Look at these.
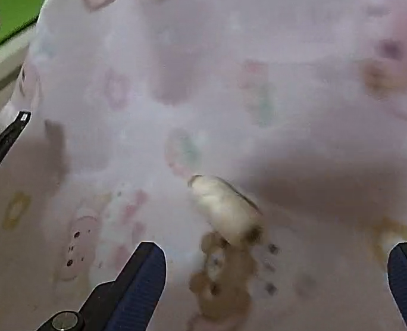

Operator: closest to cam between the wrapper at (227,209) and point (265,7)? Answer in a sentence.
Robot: In this photo, of the wrapper at (227,209) and point (265,7), the one closer to the camera is point (265,7).
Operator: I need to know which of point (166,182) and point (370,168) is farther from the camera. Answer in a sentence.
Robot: Between point (166,182) and point (370,168), the greater distance from the camera belongs to point (166,182).
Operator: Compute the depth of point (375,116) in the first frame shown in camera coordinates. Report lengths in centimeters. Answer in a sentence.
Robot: In camera coordinates, point (375,116) in the first frame shown has a depth of 13.7 cm.
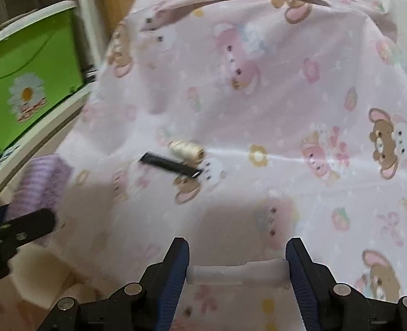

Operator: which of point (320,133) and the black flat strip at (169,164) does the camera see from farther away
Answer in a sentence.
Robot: Comparing point (320,133) with the black flat strip at (169,164), the object at greater depth is the black flat strip at (169,164).
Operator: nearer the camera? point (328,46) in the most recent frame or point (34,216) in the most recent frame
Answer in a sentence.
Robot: Weighing point (328,46) in the most recent frame against point (34,216) in the most recent frame for camera distance, the nearer is point (34,216) in the most recent frame.
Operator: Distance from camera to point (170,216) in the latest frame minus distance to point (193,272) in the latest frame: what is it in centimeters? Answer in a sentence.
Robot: The extra depth of point (170,216) in the latest frame over point (193,272) in the latest frame is 14.5 cm.
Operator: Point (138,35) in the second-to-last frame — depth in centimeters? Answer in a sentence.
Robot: From where the picture was taken, point (138,35) in the second-to-last frame is about 21.3 cm away.
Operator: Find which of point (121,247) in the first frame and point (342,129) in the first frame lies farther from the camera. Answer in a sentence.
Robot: Of point (121,247) in the first frame and point (342,129) in the first frame, the one farther from the camera is point (121,247) in the first frame.
